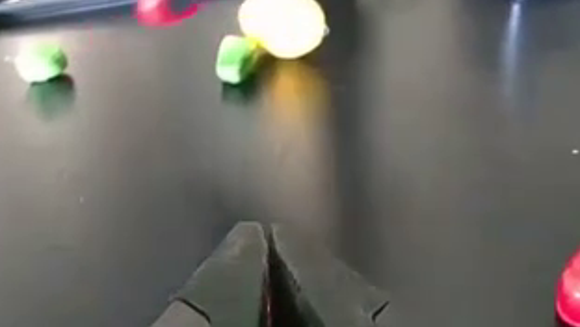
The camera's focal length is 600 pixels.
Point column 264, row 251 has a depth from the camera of 9 cm.
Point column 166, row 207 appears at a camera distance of 32 cm.
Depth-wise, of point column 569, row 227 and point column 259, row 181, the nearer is point column 569, row 227.
